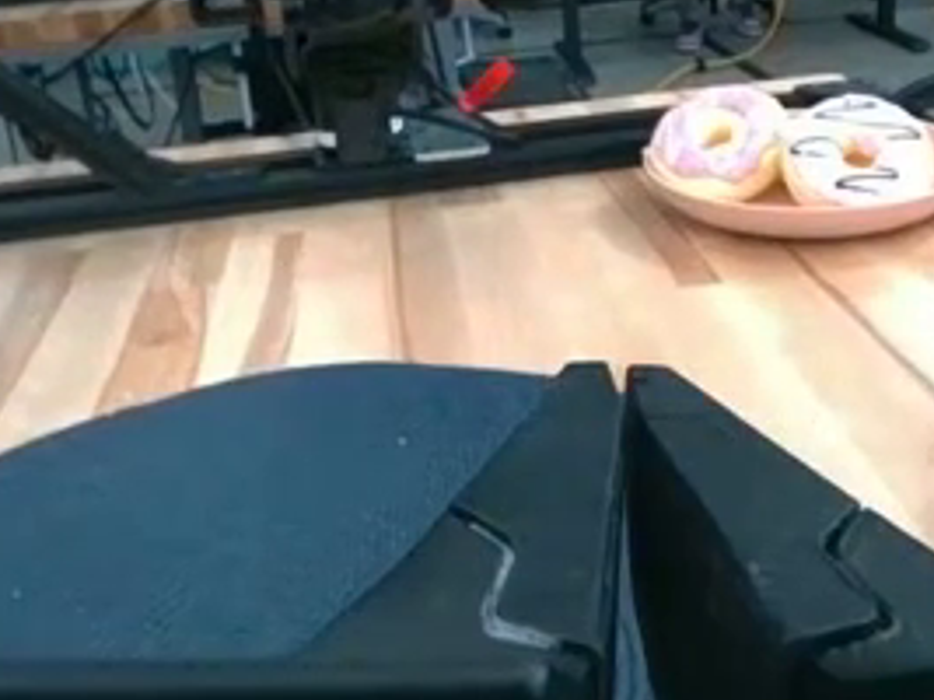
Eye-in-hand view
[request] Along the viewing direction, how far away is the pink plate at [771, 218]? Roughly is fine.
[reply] 0.62 m
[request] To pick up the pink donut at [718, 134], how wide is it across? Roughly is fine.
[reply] 0.08 m
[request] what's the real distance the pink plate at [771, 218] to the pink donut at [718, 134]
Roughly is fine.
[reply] 0.08 m
